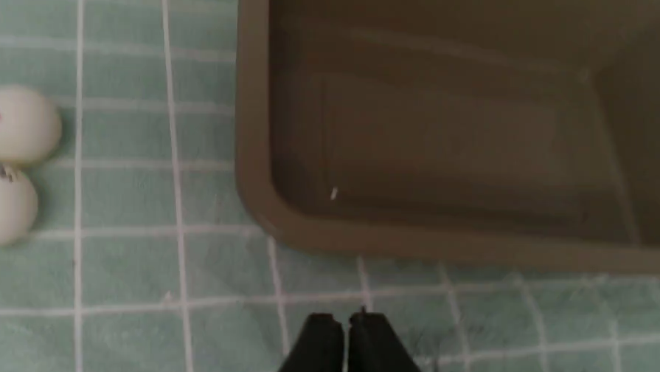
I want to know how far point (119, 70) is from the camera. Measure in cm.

about 36.2 centimeters

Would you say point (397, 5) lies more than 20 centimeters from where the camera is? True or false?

true

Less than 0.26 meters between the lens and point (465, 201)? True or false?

false

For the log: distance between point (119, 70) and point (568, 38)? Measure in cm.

about 30.1 centimeters

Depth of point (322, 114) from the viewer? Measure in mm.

about 386 millimeters

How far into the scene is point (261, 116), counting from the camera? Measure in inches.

about 10.6 inches

